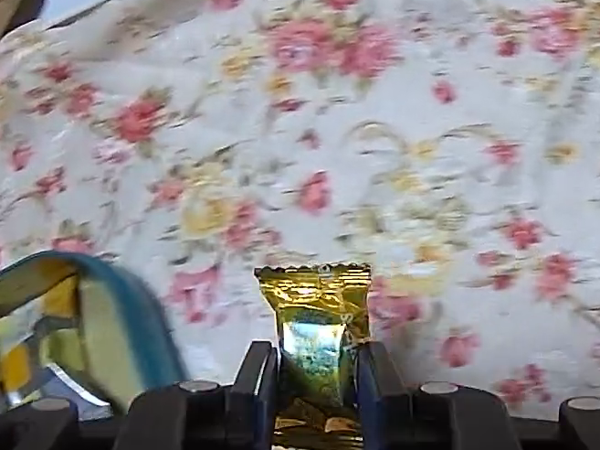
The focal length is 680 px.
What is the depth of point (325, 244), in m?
0.257
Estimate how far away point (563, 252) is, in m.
0.230
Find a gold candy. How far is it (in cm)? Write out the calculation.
Location: (321, 307)
Edge pixels: (313, 267), (313, 449)
Size in the image = 449 - 267 = 182 px
Actual size ≈ 4.2 cm
Distance from the camera = focal length × actual size / size in the image = 680 × 4.2 / 182 = 15.7 cm
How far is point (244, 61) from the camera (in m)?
0.293
